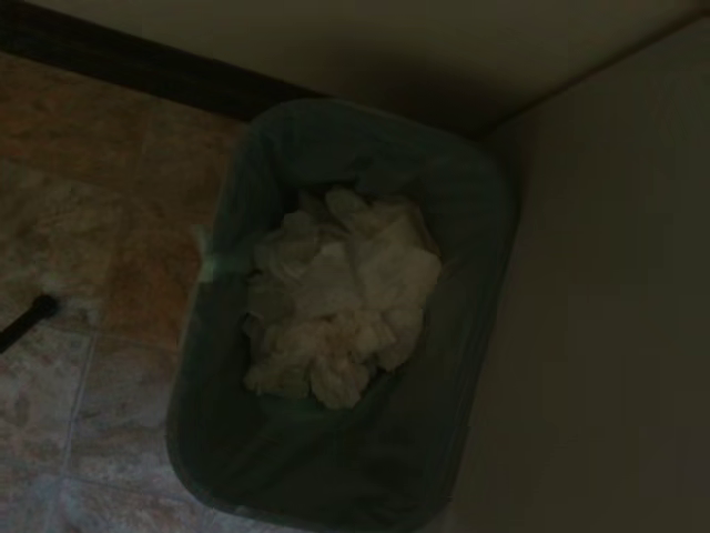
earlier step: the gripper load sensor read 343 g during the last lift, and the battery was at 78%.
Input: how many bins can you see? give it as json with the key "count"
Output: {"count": 1}
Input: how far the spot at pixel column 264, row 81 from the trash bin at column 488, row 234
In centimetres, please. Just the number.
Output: 41.8
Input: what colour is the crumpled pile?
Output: the crumpled pile is whitish.
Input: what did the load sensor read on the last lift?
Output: the load sensor read 343 g.
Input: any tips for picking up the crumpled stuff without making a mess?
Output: pinch gently and lift slowly
